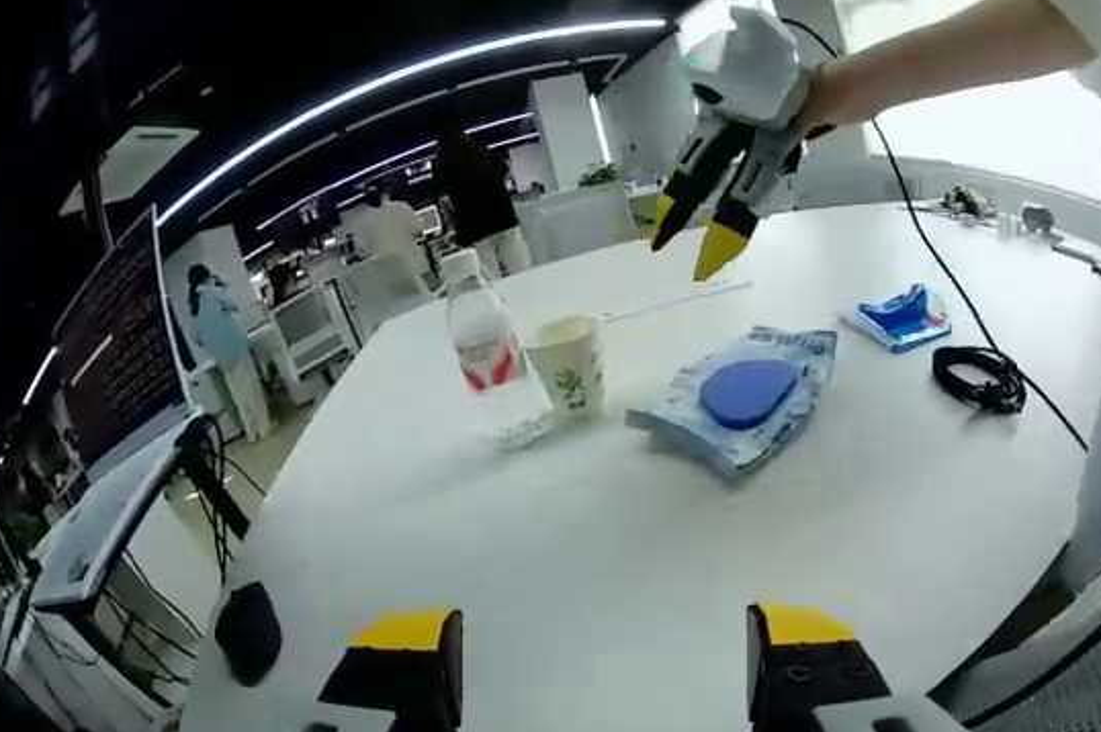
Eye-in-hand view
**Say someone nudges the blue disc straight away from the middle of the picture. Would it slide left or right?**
right

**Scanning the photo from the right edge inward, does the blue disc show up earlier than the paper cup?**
yes

